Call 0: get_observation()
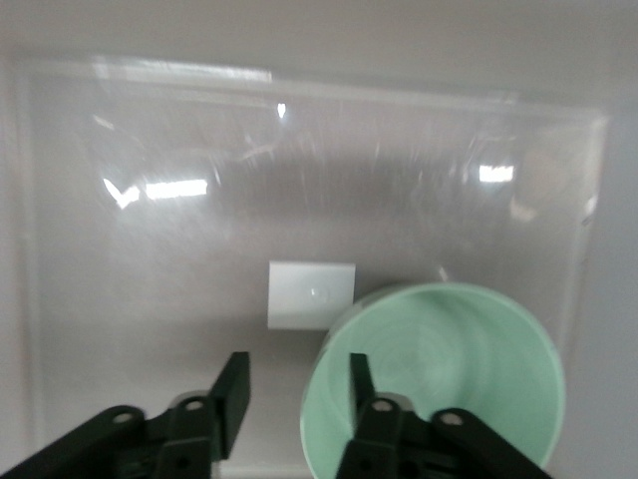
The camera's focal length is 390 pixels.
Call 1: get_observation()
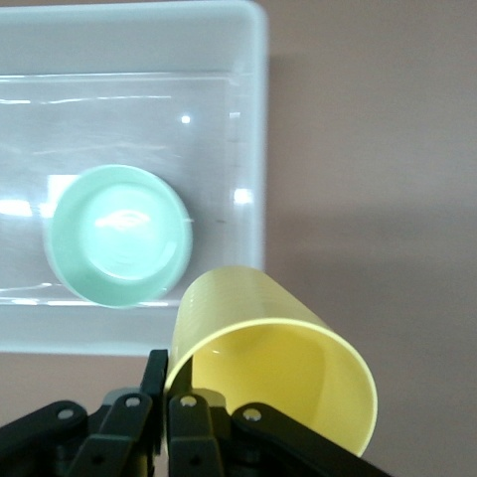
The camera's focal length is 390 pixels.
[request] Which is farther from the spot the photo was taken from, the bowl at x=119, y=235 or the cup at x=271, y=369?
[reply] bowl
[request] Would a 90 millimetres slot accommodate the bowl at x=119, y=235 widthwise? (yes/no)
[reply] No.
